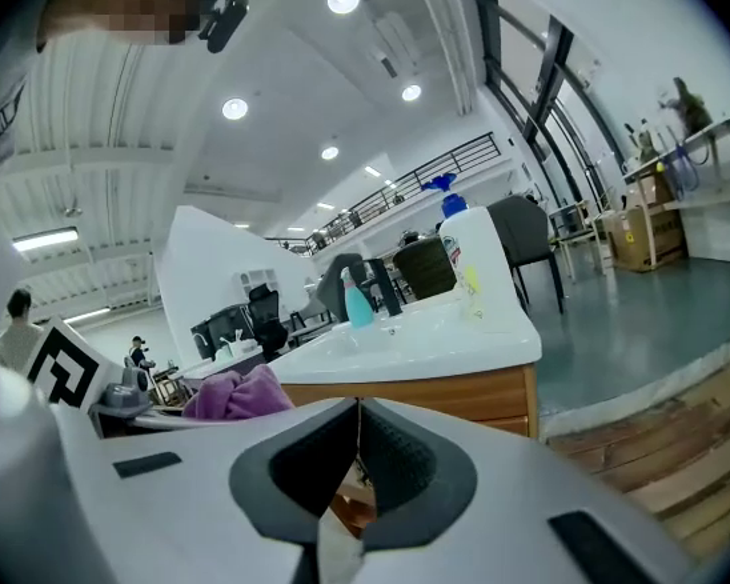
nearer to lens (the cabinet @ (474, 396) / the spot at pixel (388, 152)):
the cabinet @ (474, 396)
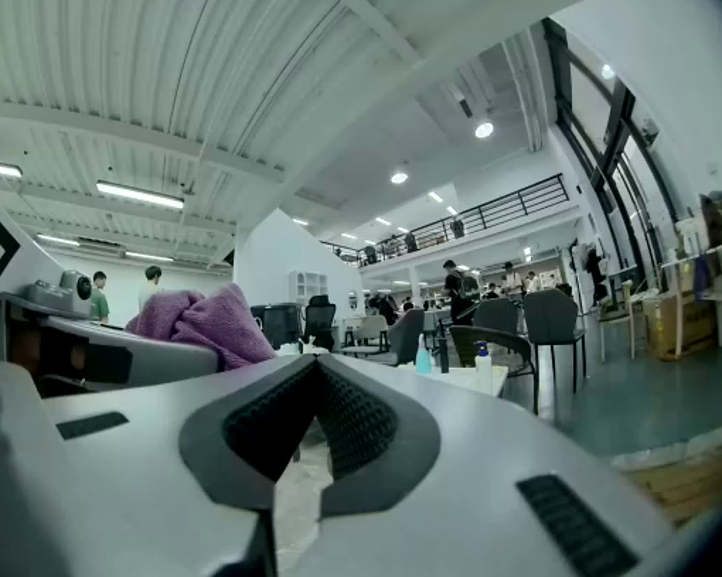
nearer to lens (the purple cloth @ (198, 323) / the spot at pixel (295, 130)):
the purple cloth @ (198, 323)
